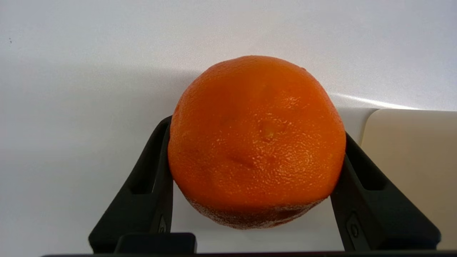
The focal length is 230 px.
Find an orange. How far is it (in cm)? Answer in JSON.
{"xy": [257, 144], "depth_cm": 6.9}
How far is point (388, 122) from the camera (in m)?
0.14
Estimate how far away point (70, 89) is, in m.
0.13
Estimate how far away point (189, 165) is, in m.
0.07
